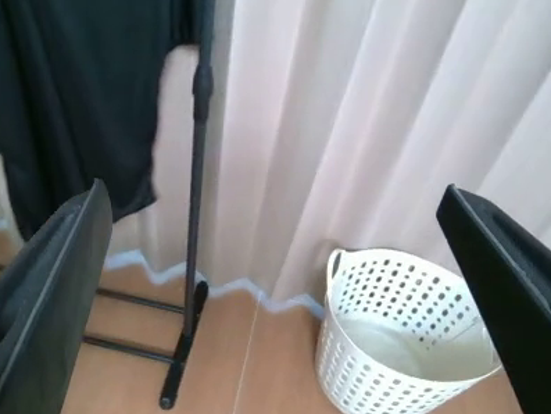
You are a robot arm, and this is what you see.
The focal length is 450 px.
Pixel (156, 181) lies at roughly 1.17 m from the camera.
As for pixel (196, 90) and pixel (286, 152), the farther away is pixel (286, 152).
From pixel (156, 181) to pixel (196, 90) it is 0.51 m.
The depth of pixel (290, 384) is 1.23 m.
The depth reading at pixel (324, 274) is 1.31 m.
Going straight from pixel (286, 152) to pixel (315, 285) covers 0.47 m.
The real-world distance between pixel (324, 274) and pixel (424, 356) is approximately 0.37 m.
